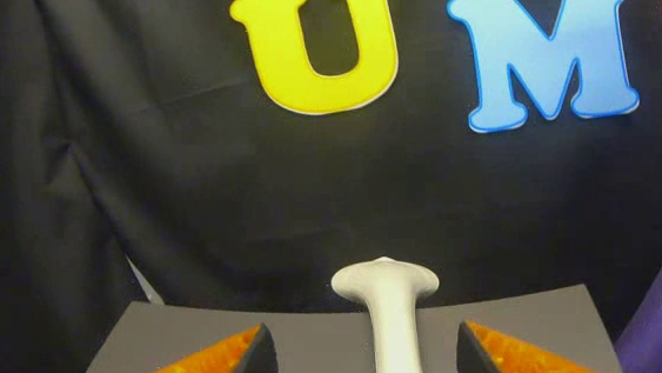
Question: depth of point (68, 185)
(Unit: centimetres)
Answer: 71.5

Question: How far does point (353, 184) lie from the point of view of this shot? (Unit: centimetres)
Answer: 76.7

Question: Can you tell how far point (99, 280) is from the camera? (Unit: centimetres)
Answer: 76.9

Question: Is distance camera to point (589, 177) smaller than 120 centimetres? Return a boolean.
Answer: true

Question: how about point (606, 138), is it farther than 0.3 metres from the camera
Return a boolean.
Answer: true

